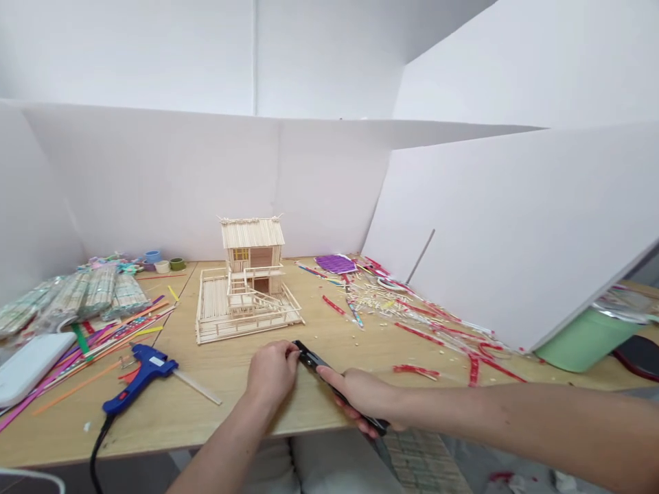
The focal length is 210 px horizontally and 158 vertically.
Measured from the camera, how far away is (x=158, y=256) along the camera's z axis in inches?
24.26

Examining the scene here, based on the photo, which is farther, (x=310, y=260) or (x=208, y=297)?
(x=310, y=260)

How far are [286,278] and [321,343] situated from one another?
1.009 ft

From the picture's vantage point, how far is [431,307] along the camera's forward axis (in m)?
0.653

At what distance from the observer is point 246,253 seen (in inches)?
20.19

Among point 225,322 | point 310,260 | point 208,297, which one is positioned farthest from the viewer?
point 310,260

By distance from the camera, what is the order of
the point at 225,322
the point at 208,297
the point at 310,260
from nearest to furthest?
the point at 225,322
the point at 208,297
the point at 310,260

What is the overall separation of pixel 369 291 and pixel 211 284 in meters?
0.475

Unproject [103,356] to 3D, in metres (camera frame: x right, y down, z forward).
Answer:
(-0.413, 0.272, 0.309)

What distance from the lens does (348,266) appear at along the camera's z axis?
2.753ft

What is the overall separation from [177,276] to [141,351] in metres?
0.348

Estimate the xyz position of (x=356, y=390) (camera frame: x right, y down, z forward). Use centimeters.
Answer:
(3.2, 25.2, 30.3)

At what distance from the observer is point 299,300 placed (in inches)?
23.27

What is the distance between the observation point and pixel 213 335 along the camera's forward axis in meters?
0.411

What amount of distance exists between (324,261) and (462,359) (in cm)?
50.5

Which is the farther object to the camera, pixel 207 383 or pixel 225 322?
pixel 225 322

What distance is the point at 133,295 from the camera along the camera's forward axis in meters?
0.462

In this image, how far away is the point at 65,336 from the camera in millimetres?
307

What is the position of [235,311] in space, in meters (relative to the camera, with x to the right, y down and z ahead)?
(-0.210, 0.195, 0.450)

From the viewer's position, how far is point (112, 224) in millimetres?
566

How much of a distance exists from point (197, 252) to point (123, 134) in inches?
20.70

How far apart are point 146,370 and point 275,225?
1.488 feet

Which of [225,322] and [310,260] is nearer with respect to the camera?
[225,322]
